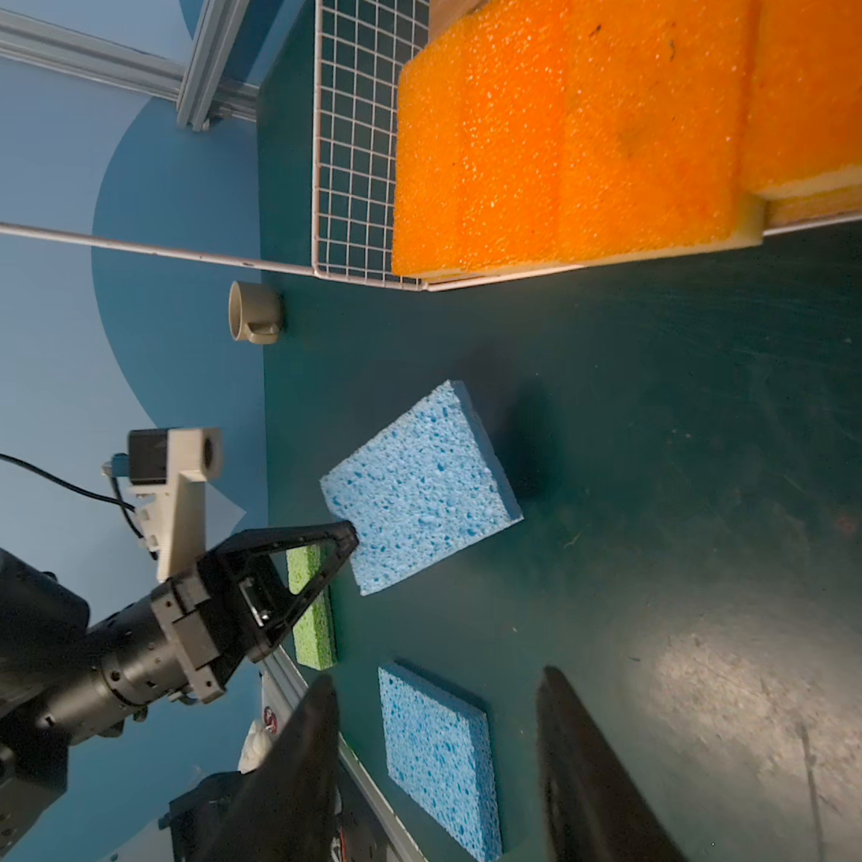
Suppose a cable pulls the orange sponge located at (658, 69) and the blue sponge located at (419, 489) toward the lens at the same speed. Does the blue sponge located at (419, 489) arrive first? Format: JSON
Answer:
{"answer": "no"}
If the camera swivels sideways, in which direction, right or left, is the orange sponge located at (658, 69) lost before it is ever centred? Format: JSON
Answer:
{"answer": "left"}
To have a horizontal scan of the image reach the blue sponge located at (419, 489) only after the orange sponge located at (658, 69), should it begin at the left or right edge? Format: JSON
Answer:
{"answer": "right"}
